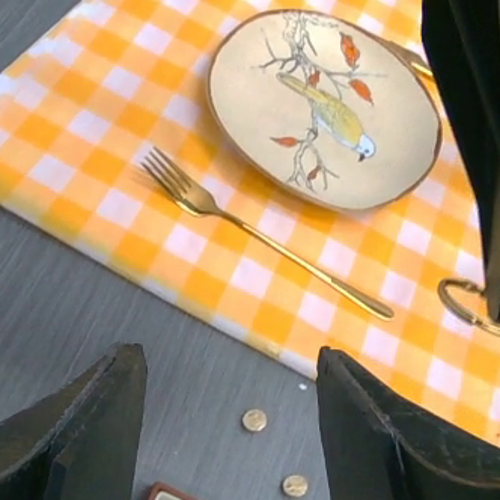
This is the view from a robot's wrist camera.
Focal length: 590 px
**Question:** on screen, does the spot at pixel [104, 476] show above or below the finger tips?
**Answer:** Below.

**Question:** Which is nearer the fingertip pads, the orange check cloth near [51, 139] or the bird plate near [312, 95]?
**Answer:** The orange check cloth.

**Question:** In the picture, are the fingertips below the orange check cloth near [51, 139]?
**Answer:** Yes.

